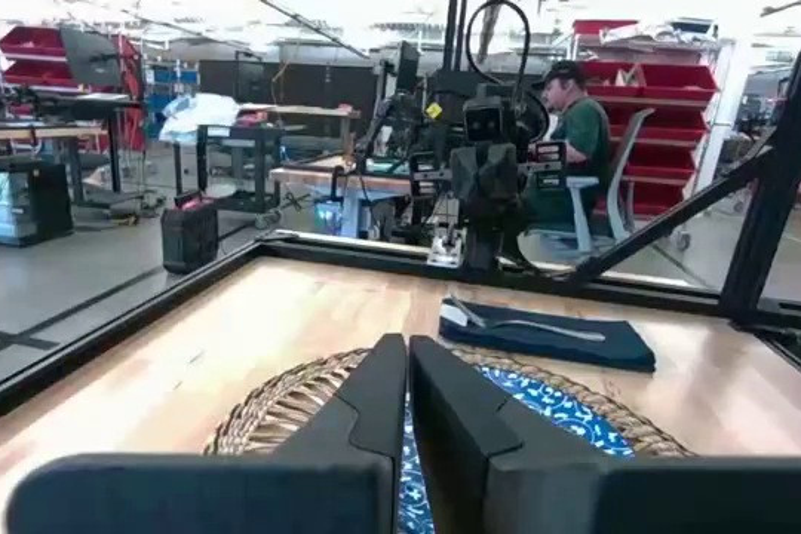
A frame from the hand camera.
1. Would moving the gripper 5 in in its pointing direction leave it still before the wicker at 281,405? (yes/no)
yes
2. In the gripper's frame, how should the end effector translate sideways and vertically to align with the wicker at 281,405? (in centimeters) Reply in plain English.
To center the wicker at 281,405 on the tool axis, the gripper moves 8.3 cm to the left and 19.4 cm down.
